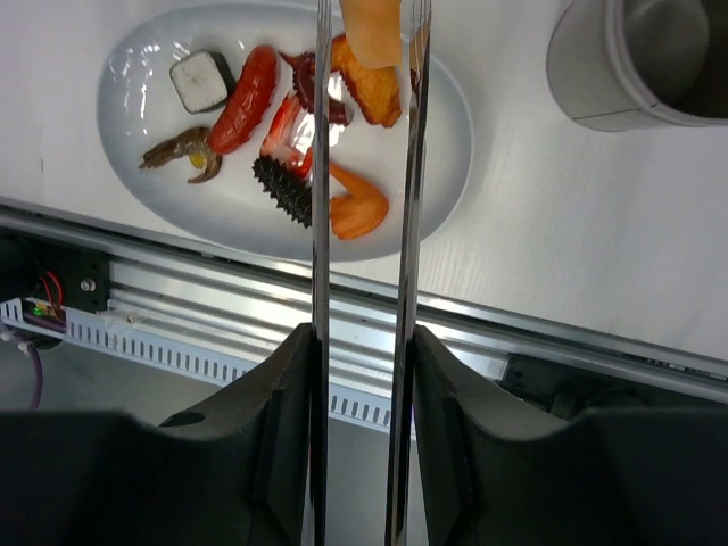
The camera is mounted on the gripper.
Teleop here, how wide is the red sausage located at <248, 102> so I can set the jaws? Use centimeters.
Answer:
Approx. 2.7 cm
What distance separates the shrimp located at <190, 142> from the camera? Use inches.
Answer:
Approx. 15.0 in
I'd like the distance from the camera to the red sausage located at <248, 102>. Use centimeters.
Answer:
Approx. 35.1 cm
